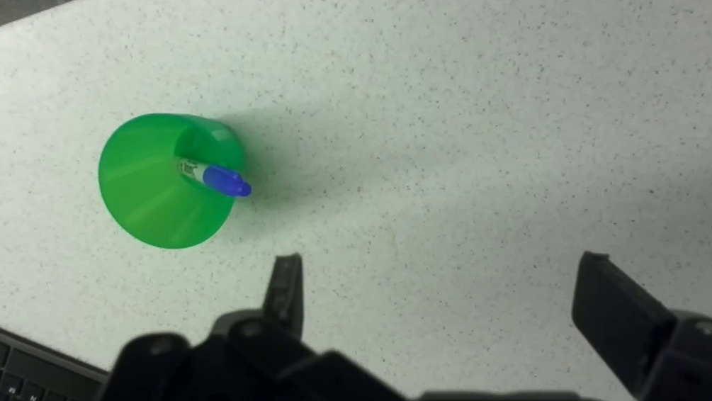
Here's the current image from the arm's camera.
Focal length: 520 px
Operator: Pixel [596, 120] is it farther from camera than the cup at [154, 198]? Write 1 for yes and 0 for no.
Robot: 1
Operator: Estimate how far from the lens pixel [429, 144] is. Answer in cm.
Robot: 35.8 centimeters
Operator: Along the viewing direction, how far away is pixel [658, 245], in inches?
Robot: 14.5 inches
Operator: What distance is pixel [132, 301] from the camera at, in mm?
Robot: 407 millimeters
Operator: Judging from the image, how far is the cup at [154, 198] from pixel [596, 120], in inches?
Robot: 11.2 inches
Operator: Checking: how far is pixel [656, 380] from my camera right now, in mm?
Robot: 93 millimeters
